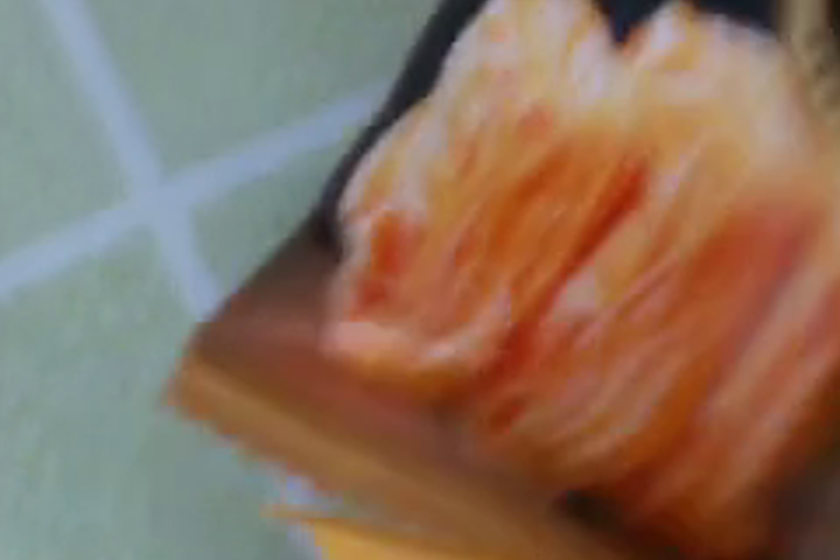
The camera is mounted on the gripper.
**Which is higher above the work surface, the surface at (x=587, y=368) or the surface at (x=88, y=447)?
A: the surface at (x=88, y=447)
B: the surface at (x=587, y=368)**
B

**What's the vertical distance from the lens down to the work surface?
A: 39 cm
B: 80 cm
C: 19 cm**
C

